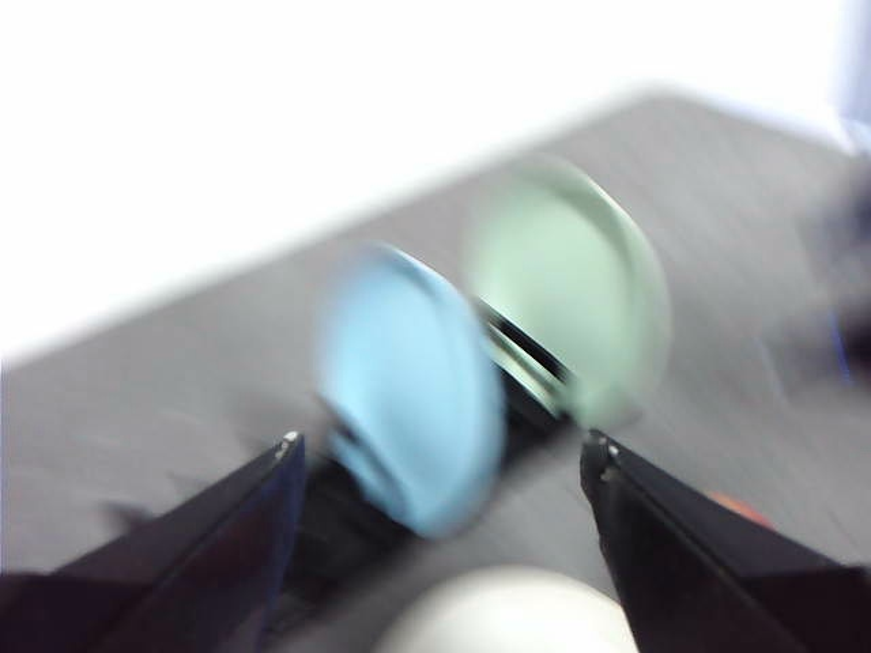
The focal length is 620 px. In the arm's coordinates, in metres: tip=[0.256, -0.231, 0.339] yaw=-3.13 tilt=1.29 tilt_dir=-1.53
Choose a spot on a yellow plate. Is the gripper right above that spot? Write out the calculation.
Yellow plate: at (511, 614)
Where the gripper would land: below the picture
Error right in the picture ~ 0.010 m
Error up in the picture ~ 0.136 m
Picture right, in the arm's axes = (cos(yaw), sin(yaw)) = (cos(-3.13), sin(-3.13)) = (-1.000, -0.012)
Picture up, in the arm's axes = (-sin(yaw), cos(yaw)) = (0.012, -1.000)
Move = error right * picture right + error up * picture up = 0.010 * (-1.000, -0.012) + 0.136 * (0.012, -1.000) = (-0.008, -0.136) m
New position = tip + move = (0.256, -0.231) + (-0.008, -0.136) = (0.248, -0.367) m
Length of the move = sqrt((-0.008)**2 + (-0.136)**2) = 0.136 m
Lined up (within 0.02 m)? 0.136 >= 0.02, so no
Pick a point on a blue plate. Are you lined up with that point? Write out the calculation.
Blue plate: at (410, 388)
Where the gripper would land: below the picture
Error right in the picture ~ -0.056 m
Error up in the picture ~ 0.289 m
Picture right, in the arm's axes = (cos(yaw), sin(yaw)) = (cos(-3.13), sin(-3.13)) = (-1.000, -0.012)
Picture up, in the arm's axes = (-sin(yaw), cos(yaw)) = (0.012, -1.000)
Move = error right * picture right + error up * picture up = -0.056 * (-1.000, -0.012) + 0.289 * (0.012, -1.000) = (0.059, -0.288) m
New position = tip + move = (0.256, -0.231) + (0.059, -0.288) = (0.315, -0.519) m
Length of the move = sqrt(0.059**2 + (-0.288)**2) = 0.294 m
Lined up (within 0.02 m)? 0.294 >= 0.02, so no
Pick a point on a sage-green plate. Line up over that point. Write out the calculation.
Sage-green plate: at (572, 291)
Where the gripper would land: below the picture
Error right in the picture ~ 0.089 m
Error up in the picture ~ 0.366 m
Picture right, in the arm's axes = (cos(yaw), sin(yaw)) = (cos(-3.13), sin(-3.13)) = (-1.000, -0.012)
Picture up, in the arm's axes = (-sin(yaw), cos(yaw)) = (0.012, -1.000)
Move = error right * picture right + error up * picture up = 0.089 * (-1.000, -0.012) + 0.366 * (0.012, -1.000) = (-0.085, -0.367) m
New position = tip + move = (0.256, -0.231) + (-0.085, -0.367) = (0.171, -0.598) m
Length of the move = sqrt((-0.085)**2 + (-0.367)**2) = 0.377 m
Lined up before moving (within 0.02 m)? 0.377 >= 0.02, so no
